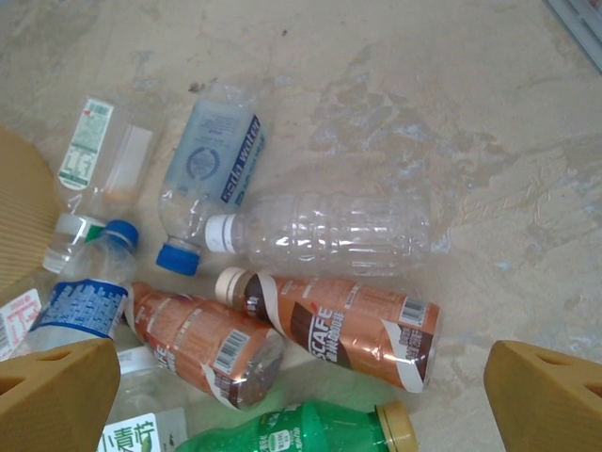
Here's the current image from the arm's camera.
1. After turning the image 90 degrees counterclockwise, is the green bottle at (316, 426) above or below the blue-capped bottle at (87, 303)?
above
2. Filling the blank in 'the white cap at (218, 230) is to the ___ of the green bottle at (316, 426)', which word makes it true, right or left?
left
3. Relative to the white cap at (218, 230), is a rightward gripper move in the camera view a move away from or toward it?
away from
4. Which side edge, right or left, could the blue-capped bottle at (87, 303) reach with the shorter sideways trip?
left
